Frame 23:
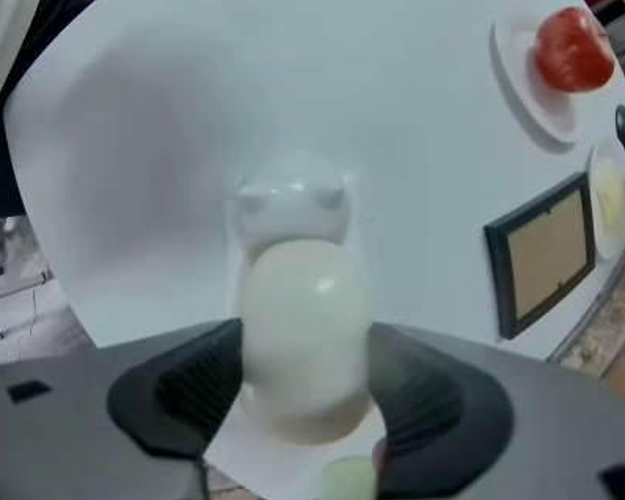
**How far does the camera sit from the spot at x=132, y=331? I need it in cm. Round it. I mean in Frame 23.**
The camera sees the spot at x=132, y=331 at a depth of 17cm.

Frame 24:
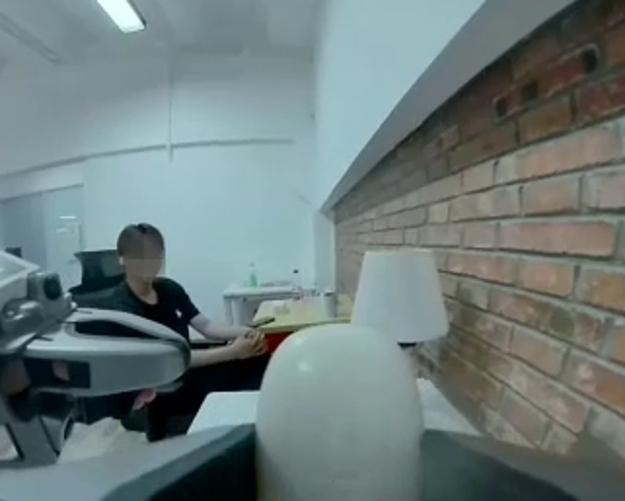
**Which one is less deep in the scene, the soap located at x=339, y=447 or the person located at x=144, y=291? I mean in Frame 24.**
Between the soap located at x=339, y=447 and the person located at x=144, y=291, the lens is nearest to the soap.

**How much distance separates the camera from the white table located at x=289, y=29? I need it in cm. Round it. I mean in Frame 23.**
The white table located at x=289, y=29 is at a depth of 12cm.

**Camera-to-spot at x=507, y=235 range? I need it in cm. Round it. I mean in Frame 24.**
The distance from the camera to the spot at x=507, y=235 comes out to 43cm.

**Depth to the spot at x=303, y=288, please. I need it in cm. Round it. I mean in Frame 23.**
The spot at x=303, y=288 is at a depth of 9cm.

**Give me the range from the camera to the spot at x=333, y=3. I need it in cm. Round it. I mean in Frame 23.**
The range from the camera to the spot at x=333, y=3 is 12cm.

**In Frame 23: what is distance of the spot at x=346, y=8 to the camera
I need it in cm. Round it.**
Seen from the camera, the spot at x=346, y=8 lies at a depth of 12cm.

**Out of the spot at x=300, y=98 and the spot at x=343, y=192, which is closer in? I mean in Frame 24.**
Weighing the spot at x=300, y=98 against the spot at x=343, y=192 for camera distance, the nearer is the spot at x=343, y=192.

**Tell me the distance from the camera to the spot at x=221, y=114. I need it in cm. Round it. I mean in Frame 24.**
The camera depth at the spot at x=221, y=114 is 245cm.

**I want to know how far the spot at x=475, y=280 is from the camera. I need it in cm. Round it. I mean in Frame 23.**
The camera sees the spot at x=475, y=280 at a depth of 17cm.

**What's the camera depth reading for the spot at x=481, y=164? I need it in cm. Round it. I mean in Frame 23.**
Relative to the camera, the spot at x=481, y=164 sits at a depth of 15cm.

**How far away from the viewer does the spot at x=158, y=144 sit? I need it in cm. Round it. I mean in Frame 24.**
From where the picture was taken, the spot at x=158, y=144 is about 240cm away.

